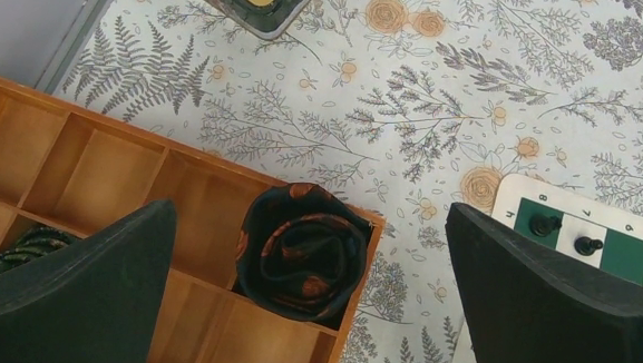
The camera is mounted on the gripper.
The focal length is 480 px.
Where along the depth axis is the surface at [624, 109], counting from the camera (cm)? 42.1 centimetres.
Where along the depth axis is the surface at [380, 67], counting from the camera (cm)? 42.7 centimetres.
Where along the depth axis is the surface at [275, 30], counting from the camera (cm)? 42.5 centimetres.
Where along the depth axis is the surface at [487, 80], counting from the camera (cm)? 42.5 centimetres.
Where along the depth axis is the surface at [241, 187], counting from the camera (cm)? 39.4 centimetres.
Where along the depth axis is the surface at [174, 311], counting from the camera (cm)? 37.8 centimetres.
